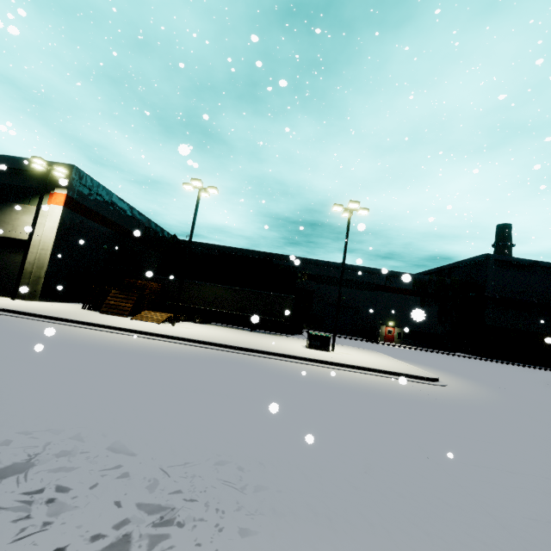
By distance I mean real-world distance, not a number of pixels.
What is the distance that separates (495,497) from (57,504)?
5747mm

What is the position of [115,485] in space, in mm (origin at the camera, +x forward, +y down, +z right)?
(3141, 2390, -1821)

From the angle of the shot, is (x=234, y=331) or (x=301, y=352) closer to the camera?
(x=301, y=352)

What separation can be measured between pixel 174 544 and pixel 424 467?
4.21m

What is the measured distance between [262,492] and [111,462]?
1.97 metres

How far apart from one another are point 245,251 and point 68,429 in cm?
3943

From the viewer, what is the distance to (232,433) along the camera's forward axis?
191 inches

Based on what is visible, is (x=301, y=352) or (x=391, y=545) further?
(x=301, y=352)

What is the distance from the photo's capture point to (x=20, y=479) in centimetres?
300

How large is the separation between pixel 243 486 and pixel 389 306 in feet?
139

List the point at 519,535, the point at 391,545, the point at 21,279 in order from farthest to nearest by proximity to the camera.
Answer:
the point at 21,279
the point at 519,535
the point at 391,545

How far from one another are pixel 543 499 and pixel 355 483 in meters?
3.11

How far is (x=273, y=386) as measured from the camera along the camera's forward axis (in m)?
8.38

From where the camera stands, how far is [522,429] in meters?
7.98

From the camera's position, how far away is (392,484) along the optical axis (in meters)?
4.04

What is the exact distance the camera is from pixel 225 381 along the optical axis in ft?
26.4

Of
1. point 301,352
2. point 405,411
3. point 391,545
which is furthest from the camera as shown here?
point 301,352

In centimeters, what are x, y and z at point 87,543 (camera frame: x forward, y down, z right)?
(239, 233, -163)

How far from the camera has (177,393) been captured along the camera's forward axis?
642 centimetres

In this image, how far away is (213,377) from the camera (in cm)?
830

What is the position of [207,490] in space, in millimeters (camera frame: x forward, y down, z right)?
(3301, 2574, -820)

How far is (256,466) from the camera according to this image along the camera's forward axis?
3957 millimetres
